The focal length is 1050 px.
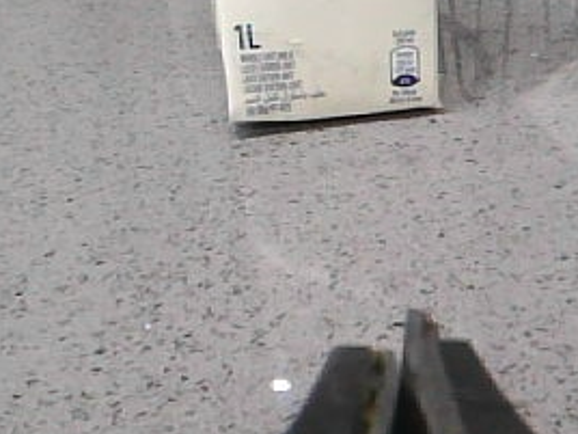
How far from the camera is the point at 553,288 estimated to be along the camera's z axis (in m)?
0.262

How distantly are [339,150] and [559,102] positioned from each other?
0.267ft

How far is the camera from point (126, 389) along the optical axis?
0.249 metres

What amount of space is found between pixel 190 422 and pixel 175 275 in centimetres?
6.3

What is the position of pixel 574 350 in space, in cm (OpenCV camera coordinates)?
(6.6, 3.1, 24.0)

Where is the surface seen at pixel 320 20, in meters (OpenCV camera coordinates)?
(0.010, -0.064, 0.343)

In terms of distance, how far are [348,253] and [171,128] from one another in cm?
11.5

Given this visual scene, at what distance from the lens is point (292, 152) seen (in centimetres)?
35.1

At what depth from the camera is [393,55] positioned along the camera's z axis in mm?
351

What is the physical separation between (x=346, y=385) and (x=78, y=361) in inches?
6.42

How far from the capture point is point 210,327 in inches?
10.48

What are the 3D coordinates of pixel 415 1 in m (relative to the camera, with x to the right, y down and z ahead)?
(0.041, -0.071, 0.342)

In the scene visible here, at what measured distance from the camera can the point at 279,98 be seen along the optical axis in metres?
0.355

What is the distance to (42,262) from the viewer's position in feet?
1.002

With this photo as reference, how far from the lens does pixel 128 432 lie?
23.5 centimetres

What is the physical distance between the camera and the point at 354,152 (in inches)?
13.61
